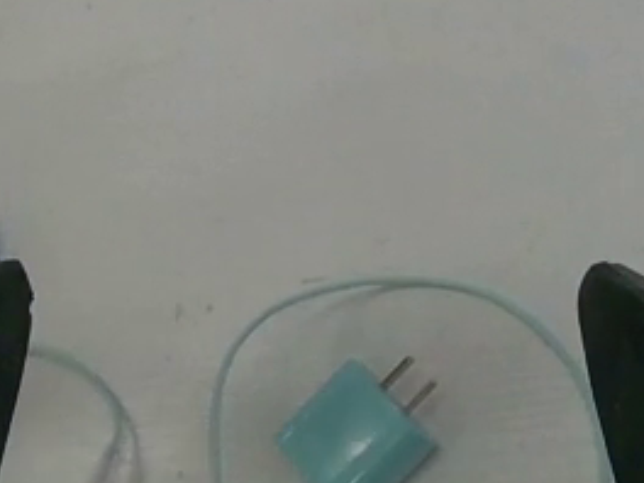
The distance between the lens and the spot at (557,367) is 34.9 cm.
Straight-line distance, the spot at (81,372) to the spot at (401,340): 14.7 cm.
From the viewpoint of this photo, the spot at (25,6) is 51.9 cm away.
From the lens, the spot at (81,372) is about 42.5 cm away.
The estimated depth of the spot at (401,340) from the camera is 37.4 cm.
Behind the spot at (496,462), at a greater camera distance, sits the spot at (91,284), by 9.3 cm.
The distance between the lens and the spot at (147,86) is 46.5 cm.
